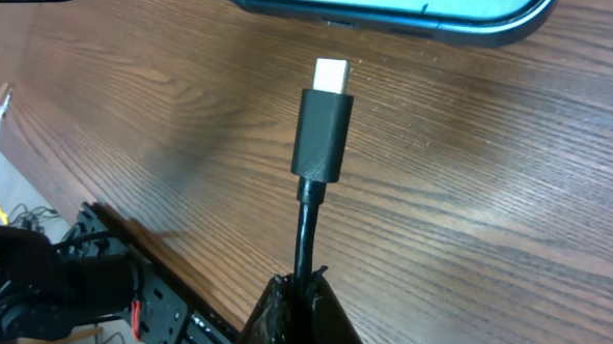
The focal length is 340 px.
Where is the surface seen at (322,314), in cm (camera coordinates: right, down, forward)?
(0.3, 3.0, 7.1)

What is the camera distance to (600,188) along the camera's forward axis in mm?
212

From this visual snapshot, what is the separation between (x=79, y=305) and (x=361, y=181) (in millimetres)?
278

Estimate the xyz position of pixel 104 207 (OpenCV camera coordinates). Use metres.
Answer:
(-0.285, 0.050, 0.472)

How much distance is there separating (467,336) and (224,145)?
0.287 metres

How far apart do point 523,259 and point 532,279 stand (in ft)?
0.044

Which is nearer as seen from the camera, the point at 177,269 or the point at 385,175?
the point at 385,175

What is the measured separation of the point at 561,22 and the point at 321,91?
0.251 m

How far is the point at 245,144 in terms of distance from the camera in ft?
1.181

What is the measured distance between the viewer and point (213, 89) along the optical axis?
0.396 metres

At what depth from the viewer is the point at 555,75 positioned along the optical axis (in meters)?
0.232

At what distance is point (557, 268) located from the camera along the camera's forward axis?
0.216 metres

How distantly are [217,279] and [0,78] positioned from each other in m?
0.717

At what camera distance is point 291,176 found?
0.325 meters

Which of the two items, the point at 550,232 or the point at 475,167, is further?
the point at 475,167

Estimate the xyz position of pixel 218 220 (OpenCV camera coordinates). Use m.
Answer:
(-0.095, 0.052, 0.363)

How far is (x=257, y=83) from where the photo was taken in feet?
1.190

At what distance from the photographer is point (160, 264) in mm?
393

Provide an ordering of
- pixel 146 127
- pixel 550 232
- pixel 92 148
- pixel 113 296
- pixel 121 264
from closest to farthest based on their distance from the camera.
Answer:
pixel 550 232, pixel 113 296, pixel 121 264, pixel 146 127, pixel 92 148

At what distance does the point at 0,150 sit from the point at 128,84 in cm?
41.8

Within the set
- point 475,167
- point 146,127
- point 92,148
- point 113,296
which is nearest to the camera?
point 475,167

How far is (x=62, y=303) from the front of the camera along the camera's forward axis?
28.6cm

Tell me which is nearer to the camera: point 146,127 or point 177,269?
point 177,269
